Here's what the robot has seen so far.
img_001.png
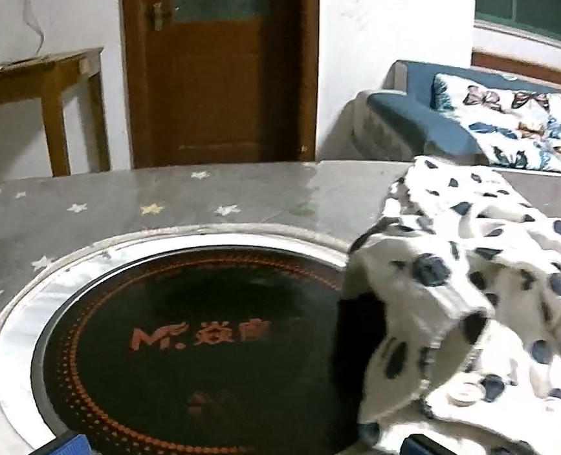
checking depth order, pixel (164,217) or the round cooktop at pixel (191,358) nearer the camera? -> round cooktop at pixel (191,358)
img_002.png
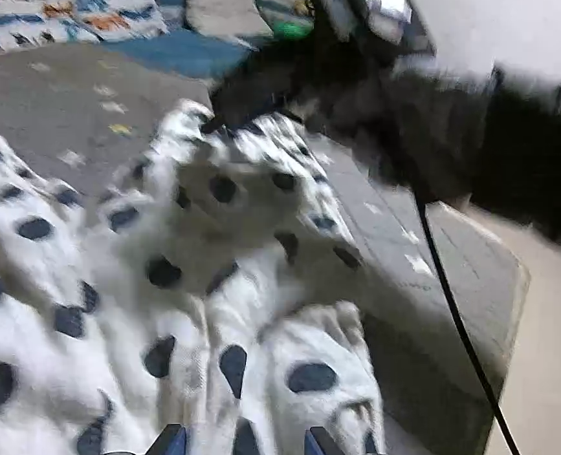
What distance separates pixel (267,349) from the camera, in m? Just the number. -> 0.22
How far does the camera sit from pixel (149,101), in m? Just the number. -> 0.49
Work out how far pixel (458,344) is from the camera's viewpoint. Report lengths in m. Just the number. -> 0.29
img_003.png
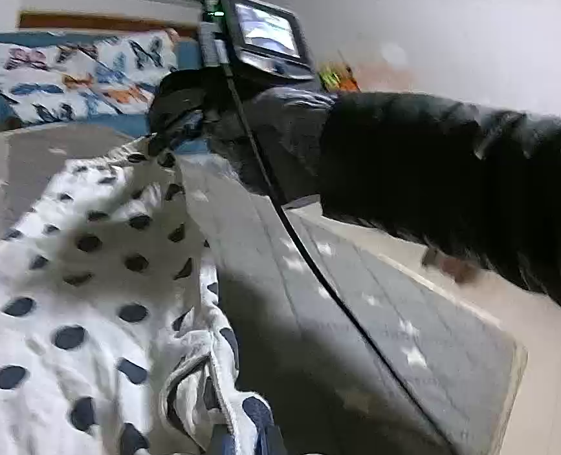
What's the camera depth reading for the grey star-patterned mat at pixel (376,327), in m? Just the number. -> 0.37
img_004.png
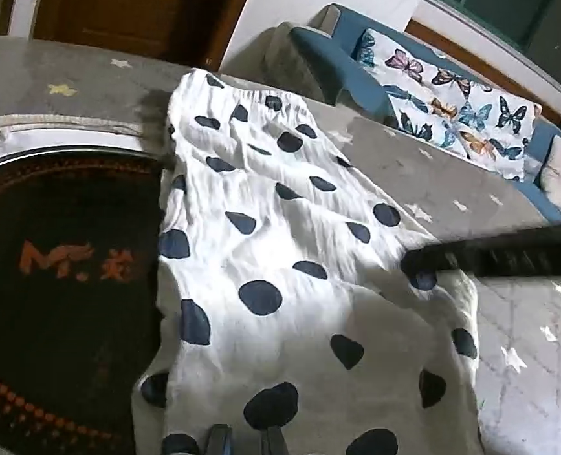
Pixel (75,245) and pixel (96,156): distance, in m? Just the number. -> 0.09
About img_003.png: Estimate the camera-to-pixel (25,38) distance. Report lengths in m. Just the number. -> 1.91
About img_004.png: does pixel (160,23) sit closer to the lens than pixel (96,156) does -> No
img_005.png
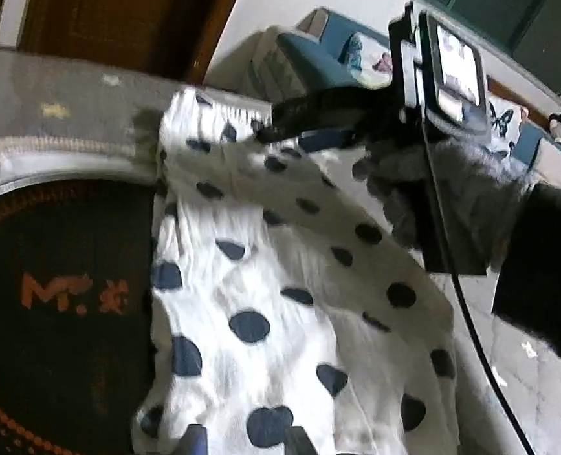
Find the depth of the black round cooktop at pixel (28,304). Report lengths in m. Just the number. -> 0.20
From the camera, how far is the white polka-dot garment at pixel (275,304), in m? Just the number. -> 0.26
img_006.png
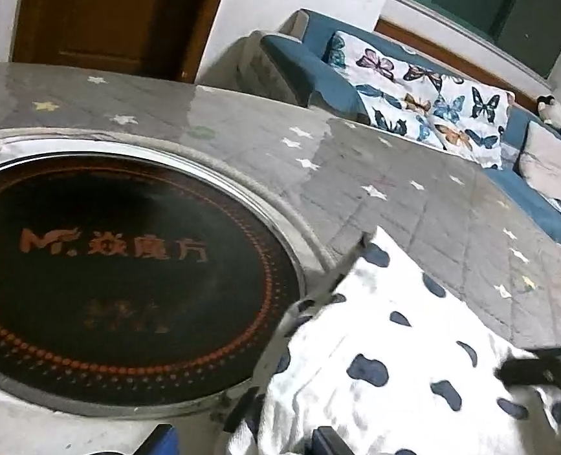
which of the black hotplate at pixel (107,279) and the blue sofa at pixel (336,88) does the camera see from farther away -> blue sofa
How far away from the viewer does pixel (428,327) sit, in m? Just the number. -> 0.25
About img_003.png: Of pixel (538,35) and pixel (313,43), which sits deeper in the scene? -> pixel (313,43)
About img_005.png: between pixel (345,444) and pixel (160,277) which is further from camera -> pixel (160,277)
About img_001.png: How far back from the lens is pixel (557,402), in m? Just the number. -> 0.21
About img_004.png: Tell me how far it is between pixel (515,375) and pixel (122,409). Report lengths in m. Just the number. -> 0.25
